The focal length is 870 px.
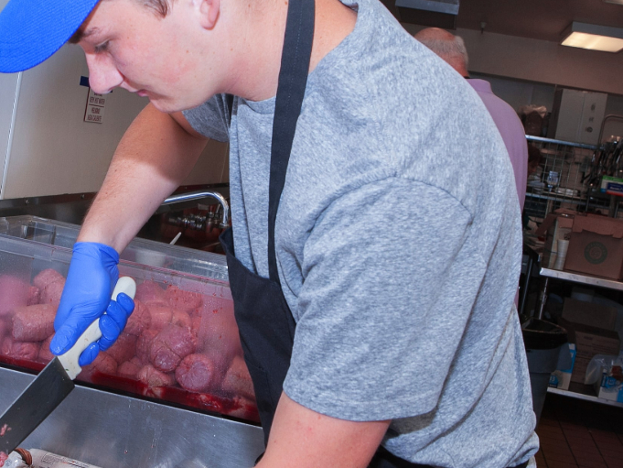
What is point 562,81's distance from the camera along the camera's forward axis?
1244cm

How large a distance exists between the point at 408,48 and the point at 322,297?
32 cm

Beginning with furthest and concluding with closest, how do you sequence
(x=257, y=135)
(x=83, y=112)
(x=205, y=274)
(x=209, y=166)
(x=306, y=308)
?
1. (x=209, y=166)
2. (x=83, y=112)
3. (x=205, y=274)
4. (x=257, y=135)
5. (x=306, y=308)

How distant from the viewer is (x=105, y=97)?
3.01 m

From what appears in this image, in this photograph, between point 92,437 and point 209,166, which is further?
point 209,166

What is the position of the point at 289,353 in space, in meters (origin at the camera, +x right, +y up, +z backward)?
(-0.03, -0.16, -1.20)

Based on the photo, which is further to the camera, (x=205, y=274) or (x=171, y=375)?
(x=205, y=274)

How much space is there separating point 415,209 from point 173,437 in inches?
44.0

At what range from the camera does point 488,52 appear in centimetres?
1243

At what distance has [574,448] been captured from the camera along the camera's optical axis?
18.7 feet

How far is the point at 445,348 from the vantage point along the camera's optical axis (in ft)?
3.04

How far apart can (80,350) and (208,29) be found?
0.69 meters

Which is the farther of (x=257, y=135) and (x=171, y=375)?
(x=171, y=375)

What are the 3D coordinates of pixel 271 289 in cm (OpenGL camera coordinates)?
(-5, -7, -116)

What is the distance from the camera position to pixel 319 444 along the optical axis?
904 millimetres

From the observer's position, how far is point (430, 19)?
456 inches

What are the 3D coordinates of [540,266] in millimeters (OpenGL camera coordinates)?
(1489, -210, -6104)

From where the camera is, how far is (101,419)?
1.85m

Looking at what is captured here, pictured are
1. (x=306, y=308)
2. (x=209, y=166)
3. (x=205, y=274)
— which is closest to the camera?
(x=306, y=308)

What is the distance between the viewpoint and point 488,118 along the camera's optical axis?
108 cm

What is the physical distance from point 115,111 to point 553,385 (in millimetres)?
4163

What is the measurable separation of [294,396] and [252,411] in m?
0.94

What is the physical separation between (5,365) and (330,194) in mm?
1243
